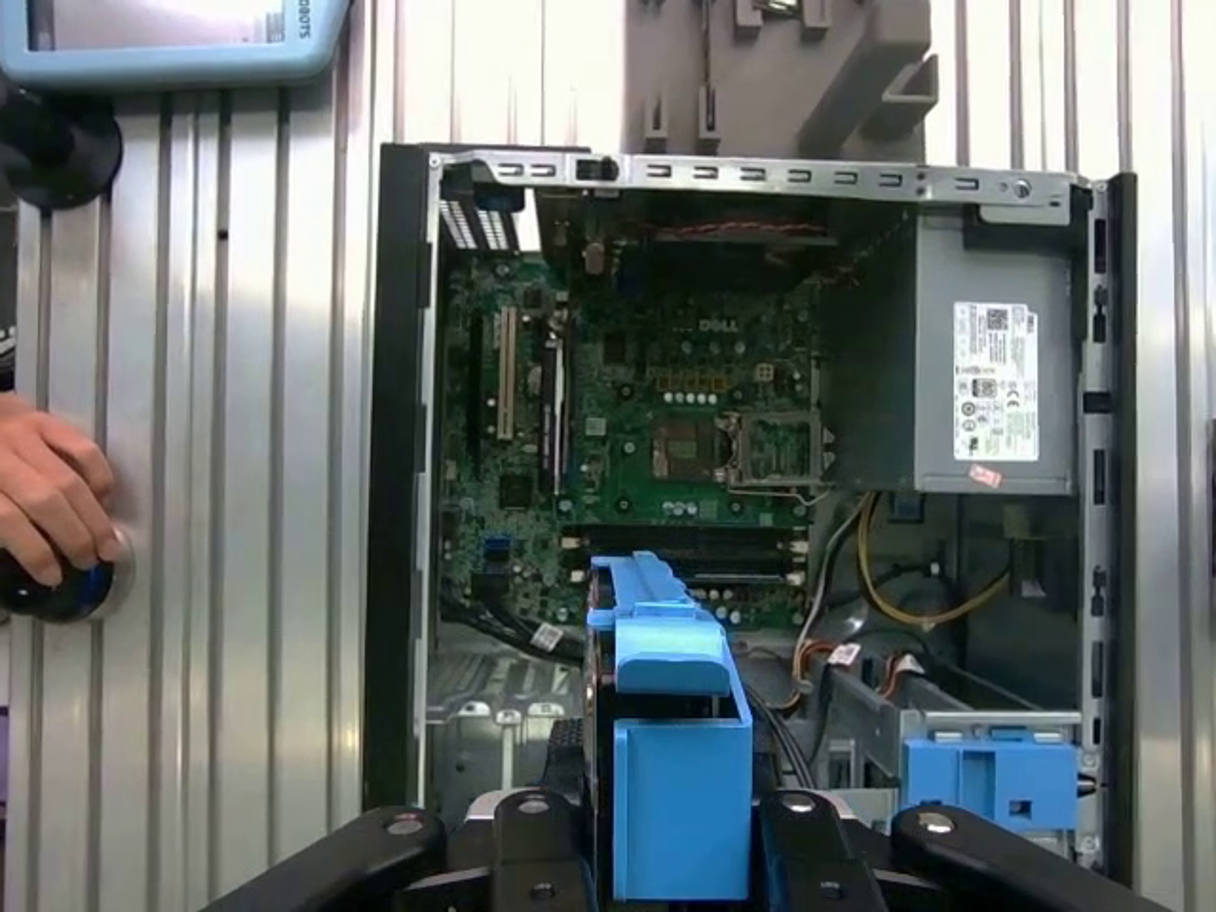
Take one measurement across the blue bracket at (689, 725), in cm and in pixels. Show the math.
Real size ~ 2.2 cm
Opposite edges: (614, 733), (752, 720)
Apparent size = sqrt((752 - 614)**2 + (733 - 720)**2) = 139 px
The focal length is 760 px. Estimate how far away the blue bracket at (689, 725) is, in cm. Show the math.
Depth = focal length * real size / apparent size = 760 * 2.2 / 139 = 12.0 cm
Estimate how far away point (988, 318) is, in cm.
36.8
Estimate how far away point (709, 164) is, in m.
0.349
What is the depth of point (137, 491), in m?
0.508
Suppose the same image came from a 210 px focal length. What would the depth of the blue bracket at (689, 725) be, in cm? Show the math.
Depth = focal length * real size / apparent size = 210 * 2.2 / 139 = 3.3 cm
